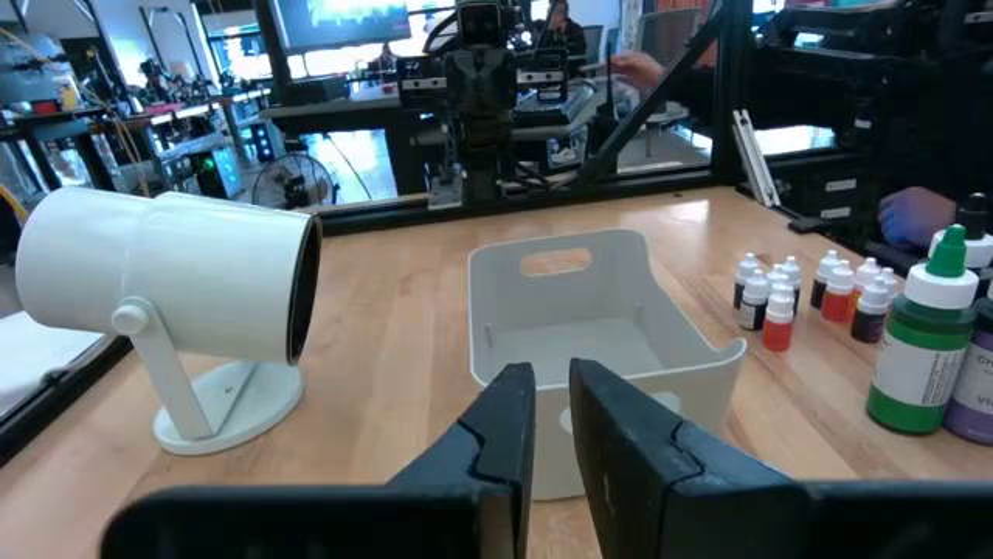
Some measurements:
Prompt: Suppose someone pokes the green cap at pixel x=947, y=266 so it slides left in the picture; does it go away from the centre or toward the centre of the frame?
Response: toward the centre

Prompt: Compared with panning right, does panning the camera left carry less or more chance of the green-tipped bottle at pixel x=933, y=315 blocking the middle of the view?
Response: less

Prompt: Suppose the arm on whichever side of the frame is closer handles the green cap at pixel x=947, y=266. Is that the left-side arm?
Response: no

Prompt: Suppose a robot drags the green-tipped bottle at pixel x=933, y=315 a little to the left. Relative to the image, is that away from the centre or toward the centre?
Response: toward the centre

